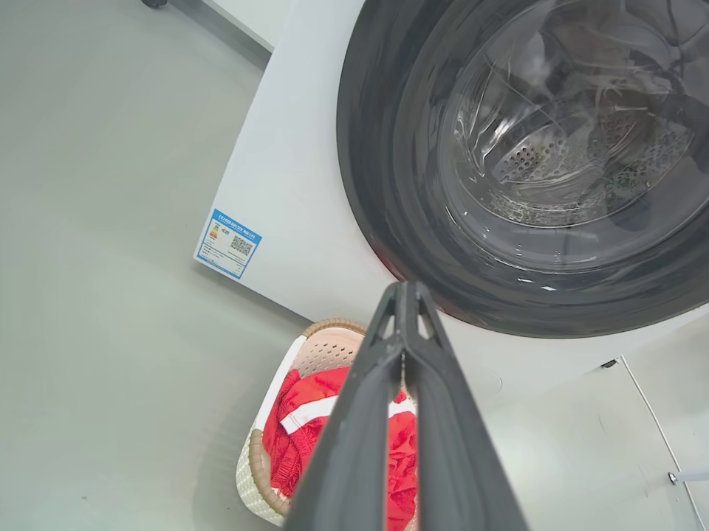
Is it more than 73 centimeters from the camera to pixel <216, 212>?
No
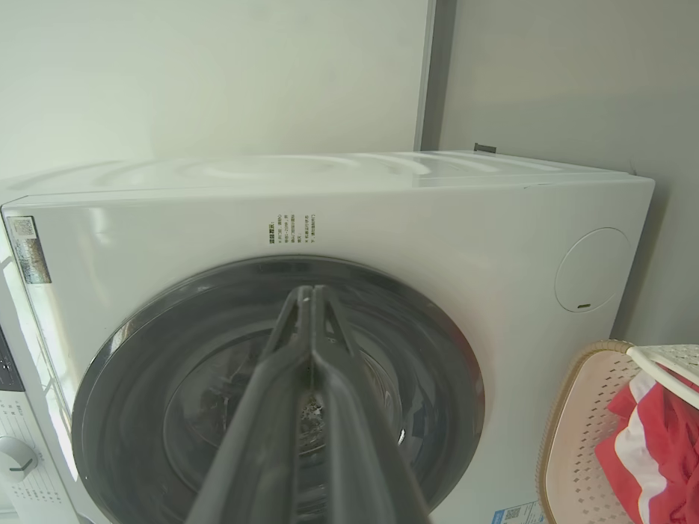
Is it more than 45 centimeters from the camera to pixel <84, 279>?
No
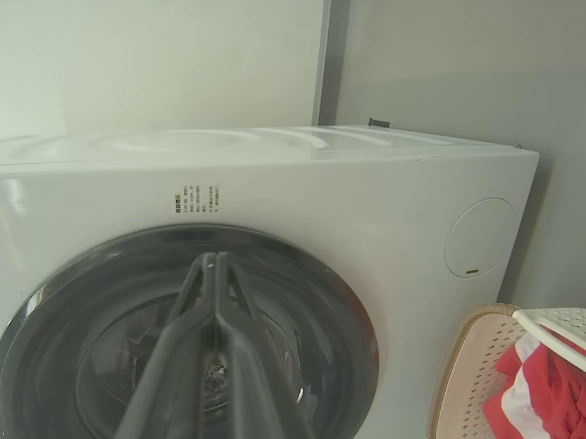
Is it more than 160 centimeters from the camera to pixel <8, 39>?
No
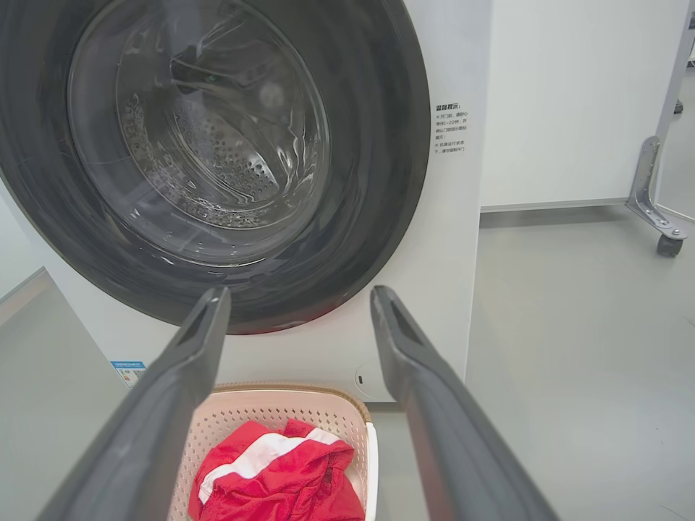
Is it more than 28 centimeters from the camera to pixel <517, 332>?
Yes
